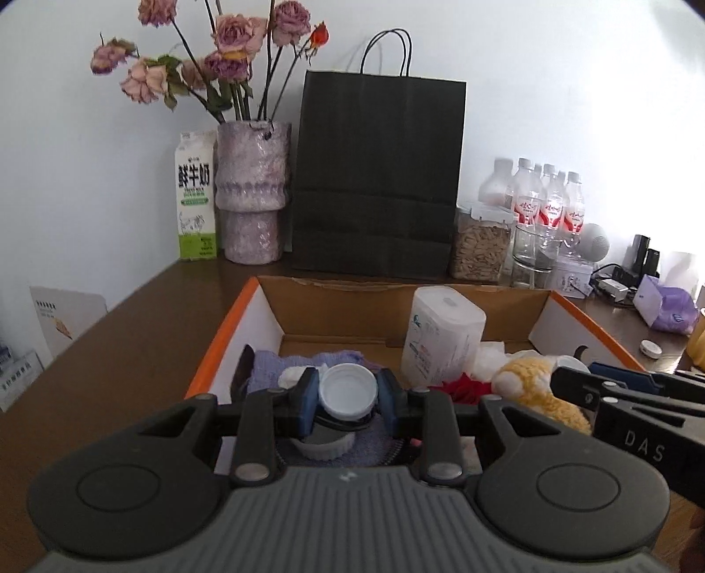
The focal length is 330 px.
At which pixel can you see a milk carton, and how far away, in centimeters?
(196,199), 51.7 centimeters

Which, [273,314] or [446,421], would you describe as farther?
[273,314]

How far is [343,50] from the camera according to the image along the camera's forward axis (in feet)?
1.581

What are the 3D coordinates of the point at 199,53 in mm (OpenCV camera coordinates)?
(-298, -483, 475)

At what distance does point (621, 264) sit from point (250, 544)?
35.89 inches

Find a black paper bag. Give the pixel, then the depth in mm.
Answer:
(379, 176), 481 mm

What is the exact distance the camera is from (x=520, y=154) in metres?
0.543

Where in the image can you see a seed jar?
[480, 247]

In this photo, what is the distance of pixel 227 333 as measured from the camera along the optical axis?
21.8cm

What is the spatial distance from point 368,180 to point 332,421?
40.2 centimetres

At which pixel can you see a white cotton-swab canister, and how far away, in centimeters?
(443,337), 23.4 centimeters

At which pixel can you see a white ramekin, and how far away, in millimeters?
[324,445], 163 millimeters

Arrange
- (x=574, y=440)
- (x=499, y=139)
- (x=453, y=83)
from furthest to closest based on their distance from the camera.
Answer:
(x=499, y=139) > (x=453, y=83) > (x=574, y=440)

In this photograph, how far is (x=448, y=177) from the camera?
465 millimetres

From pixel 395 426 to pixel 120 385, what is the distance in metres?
0.280

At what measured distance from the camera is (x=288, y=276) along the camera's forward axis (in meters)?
0.519

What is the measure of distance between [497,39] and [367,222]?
467mm

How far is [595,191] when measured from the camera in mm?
549

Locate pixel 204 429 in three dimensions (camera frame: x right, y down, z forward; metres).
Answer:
(-0.038, 0.036, 0.076)

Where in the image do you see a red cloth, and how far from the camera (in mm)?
[467,388], 206 mm

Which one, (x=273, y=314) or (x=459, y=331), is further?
(x=273, y=314)

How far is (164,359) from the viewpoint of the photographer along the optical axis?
0.958 ft

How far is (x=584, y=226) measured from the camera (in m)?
0.561
